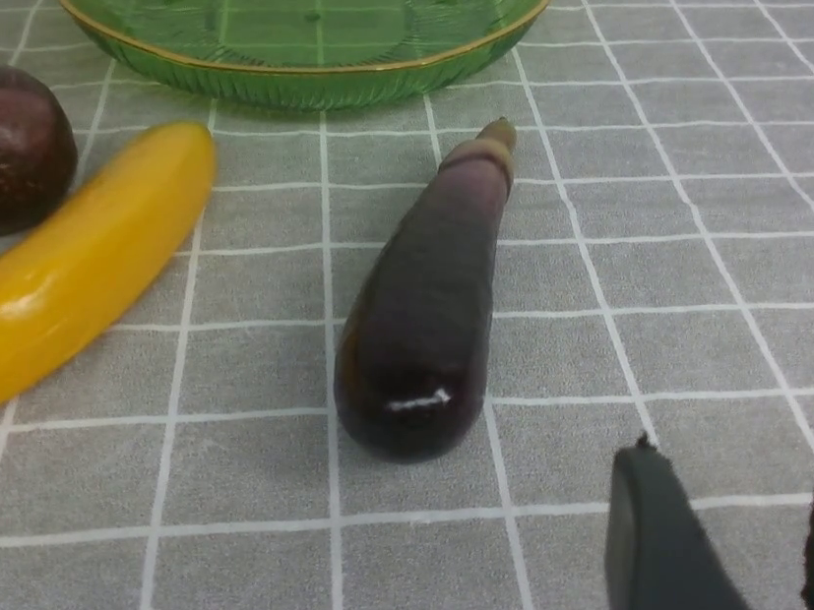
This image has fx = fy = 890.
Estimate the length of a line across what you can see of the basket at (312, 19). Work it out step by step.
Real size ≈ 19.7 cm
Opposite edges: (73, 18), (535, 18)
Size in the image = 535 - 73 = 462 px
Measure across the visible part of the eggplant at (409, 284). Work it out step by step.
Real size ≈ 3.8 cm
Opposite edges: (364, 279), (491, 295)
Size in the image = sqrt((491 - 364)^2 + (295 - 279)^2) = 128 px
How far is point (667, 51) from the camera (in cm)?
45.0
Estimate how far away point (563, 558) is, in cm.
23.8
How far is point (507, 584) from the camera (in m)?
0.23
